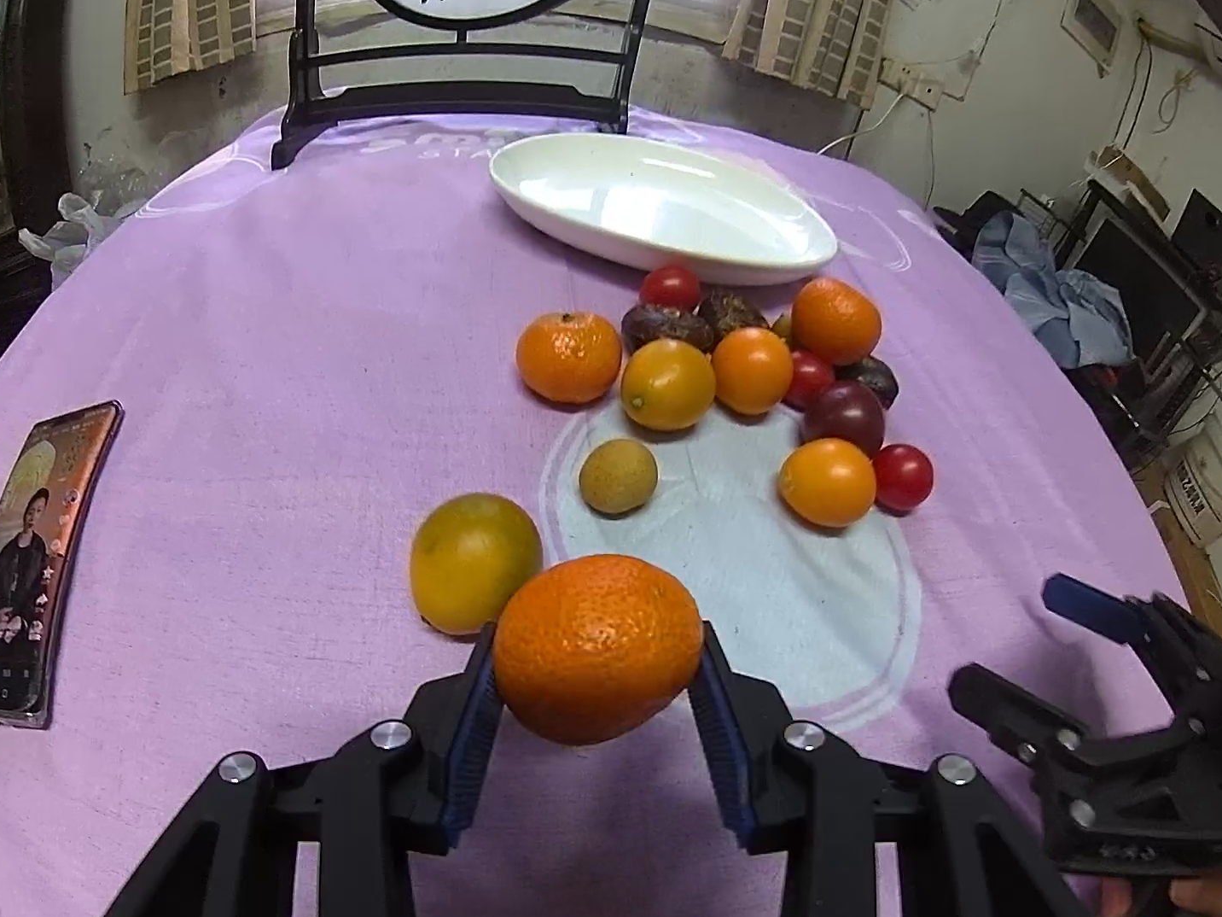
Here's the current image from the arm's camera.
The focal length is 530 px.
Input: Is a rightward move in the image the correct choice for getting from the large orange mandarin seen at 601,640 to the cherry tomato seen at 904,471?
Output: yes
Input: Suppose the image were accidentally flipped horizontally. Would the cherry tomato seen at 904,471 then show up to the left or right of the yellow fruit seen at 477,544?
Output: left
